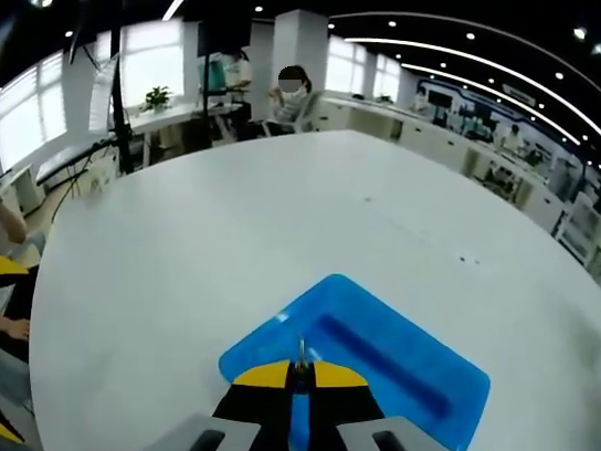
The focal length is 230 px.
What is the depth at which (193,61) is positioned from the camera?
311.3cm

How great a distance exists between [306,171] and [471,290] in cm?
39.0

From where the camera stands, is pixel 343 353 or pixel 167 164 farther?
pixel 167 164

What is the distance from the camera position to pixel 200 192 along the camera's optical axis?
0.398 meters

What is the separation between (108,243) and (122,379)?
0.731ft

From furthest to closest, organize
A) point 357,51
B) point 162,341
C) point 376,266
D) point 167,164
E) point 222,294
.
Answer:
1. point 357,51
2. point 167,164
3. point 376,266
4. point 222,294
5. point 162,341

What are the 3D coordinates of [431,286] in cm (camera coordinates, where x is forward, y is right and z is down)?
(24.5, 16.0, 7.1)

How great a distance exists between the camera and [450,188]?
1.767 feet

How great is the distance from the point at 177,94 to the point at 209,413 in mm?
4525

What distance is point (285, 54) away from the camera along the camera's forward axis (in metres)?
3.110

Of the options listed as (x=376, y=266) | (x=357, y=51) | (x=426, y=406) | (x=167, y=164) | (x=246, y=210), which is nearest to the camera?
(x=426, y=406)

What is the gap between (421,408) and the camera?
0.415 feet

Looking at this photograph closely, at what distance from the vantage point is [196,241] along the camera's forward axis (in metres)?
0.284

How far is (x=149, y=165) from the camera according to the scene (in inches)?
63.84

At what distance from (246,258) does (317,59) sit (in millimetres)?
4402

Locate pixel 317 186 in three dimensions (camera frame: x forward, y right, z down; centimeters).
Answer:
(44.1, 3.2, -7.5)

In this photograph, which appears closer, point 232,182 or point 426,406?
point 426,406

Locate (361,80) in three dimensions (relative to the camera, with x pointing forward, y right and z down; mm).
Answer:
(4893, 1511, -3670)

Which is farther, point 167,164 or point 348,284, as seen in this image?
point 167,164

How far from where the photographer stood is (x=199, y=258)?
0.259m

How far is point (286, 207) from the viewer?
36.8 centimetres

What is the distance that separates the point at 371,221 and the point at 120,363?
37.1 centimetres

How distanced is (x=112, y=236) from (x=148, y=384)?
0.256m
